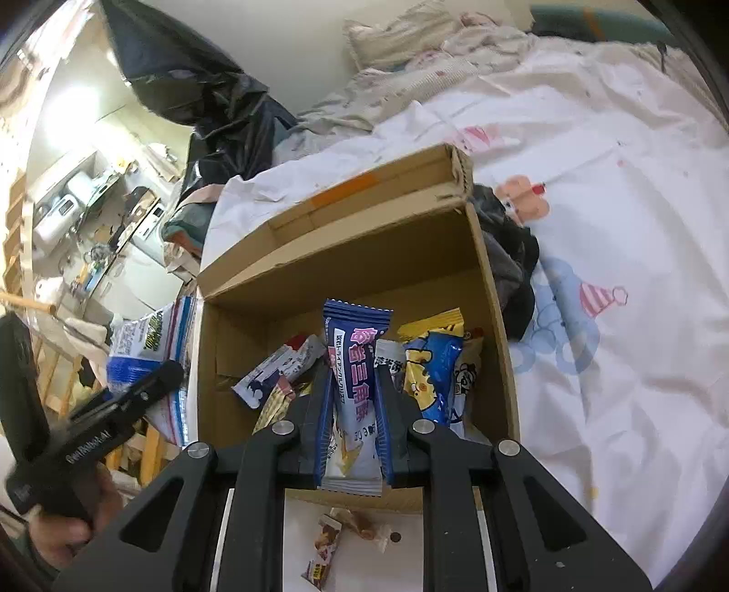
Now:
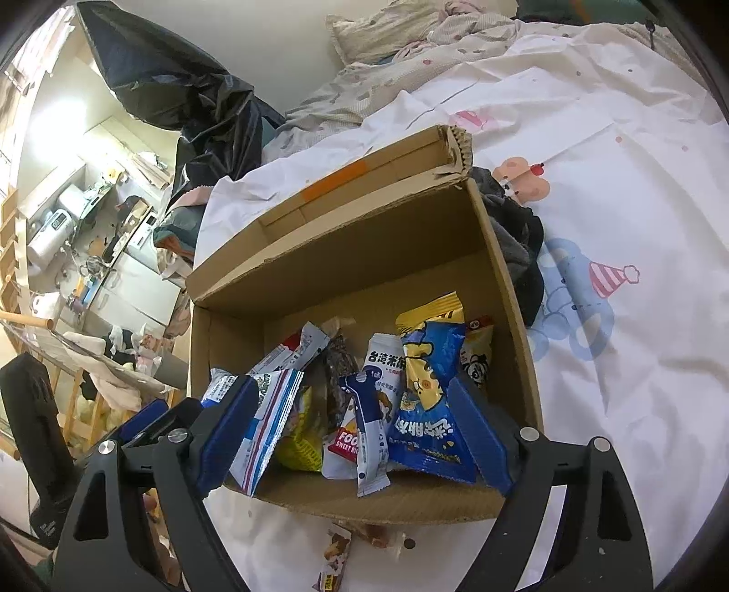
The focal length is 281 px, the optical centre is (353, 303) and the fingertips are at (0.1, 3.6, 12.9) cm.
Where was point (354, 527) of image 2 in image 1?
[344, 518]
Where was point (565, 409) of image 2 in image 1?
[547, 419]
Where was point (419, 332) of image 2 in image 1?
[422, 340]
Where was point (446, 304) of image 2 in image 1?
[449, 318]
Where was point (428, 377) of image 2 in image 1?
[425, 381]
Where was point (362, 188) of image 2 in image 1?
[369, 200]
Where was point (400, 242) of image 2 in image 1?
[402, 256]
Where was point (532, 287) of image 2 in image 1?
[523, 304]
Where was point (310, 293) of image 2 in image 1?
[315, 297]
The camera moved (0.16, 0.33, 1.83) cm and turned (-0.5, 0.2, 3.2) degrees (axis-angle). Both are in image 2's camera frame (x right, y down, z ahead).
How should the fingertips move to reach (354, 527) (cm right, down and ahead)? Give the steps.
Match in image 1: (344, 518)
Lens distortion: too large to triangulate
Estimated depth ≈ 18.6 cm
Right of the camera ≈ 0.1 cm
Down from the camera ≈ 19.4 cm
From the fingertips = (right, down, depth) - fingertips = (0.1, 19.4, 18.6) - (0.1, 3.6, 12.9) = (0.0, 15.8, 5.7) cm
Between the fingers? no
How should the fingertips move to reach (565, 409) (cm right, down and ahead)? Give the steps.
Match in image 1: (547, 419)
Lens distortion: too large to triangulate
Estimated depth ≈ 15.3 cm
Right of the camera ≈ 15.8 cm
Down from the camera ≈ 7.9 cm
From the fingertips = (right, down, depth) - fingertips = (15.8, 7.9, 15.3) - (0.1, 3.6, 12.9) = (15.7, 4.3, 2.4) cm
Between the fingers? no
